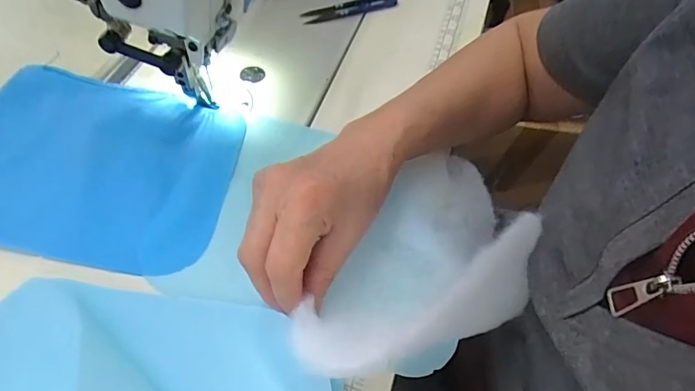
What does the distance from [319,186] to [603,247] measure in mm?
149

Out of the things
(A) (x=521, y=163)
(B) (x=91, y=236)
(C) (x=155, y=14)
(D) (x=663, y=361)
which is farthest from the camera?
(A) (x=521, y=163)

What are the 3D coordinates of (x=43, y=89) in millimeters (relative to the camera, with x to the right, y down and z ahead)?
(-260, -91, 356)

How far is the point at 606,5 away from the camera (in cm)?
28.8

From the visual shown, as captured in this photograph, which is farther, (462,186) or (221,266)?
(462,186)

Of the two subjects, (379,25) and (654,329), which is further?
(379,25)

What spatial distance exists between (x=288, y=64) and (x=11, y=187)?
25.9cm

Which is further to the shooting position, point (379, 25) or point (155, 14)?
point (379, 25)

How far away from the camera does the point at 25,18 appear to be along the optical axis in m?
0.42

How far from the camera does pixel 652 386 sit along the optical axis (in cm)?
19.7

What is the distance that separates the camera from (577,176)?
0.27m

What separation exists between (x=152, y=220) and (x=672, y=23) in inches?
13.24

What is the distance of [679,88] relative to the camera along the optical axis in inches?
9.12

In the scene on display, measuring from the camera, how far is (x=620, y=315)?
21.7cm

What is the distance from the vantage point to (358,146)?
0.26 metres

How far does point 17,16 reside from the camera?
0.41 m

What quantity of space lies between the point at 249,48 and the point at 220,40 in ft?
0.37

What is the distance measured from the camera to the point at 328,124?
386 mm

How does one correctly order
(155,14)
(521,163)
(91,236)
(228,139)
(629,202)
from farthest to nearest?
(521,163)
(228,139)
(91,236)
(155,14)
(629,202)

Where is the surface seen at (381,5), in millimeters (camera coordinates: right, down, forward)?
(35, -205, 477)

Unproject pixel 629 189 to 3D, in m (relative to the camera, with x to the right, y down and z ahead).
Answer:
(0.140, -0.003, 0.231)

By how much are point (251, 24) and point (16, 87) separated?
22.7 cm

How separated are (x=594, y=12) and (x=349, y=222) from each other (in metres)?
0.21
